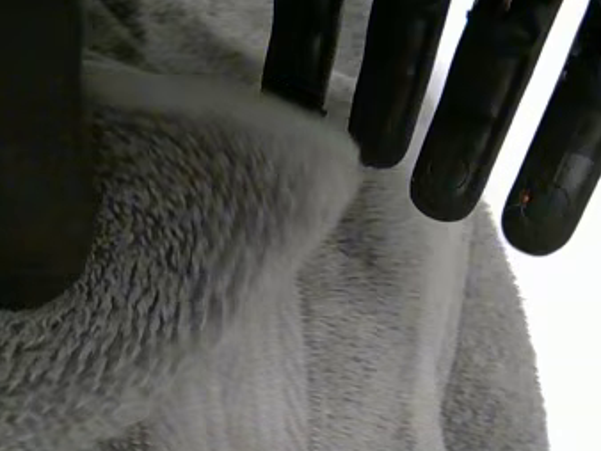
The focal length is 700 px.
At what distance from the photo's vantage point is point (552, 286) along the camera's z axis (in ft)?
1.436

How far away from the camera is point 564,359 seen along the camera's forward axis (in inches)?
16.76

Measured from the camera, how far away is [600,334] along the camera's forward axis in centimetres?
48.6

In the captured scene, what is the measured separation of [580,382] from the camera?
1.428 ft

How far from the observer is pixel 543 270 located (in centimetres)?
43.1

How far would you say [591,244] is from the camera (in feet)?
1.703

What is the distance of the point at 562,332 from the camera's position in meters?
0.433
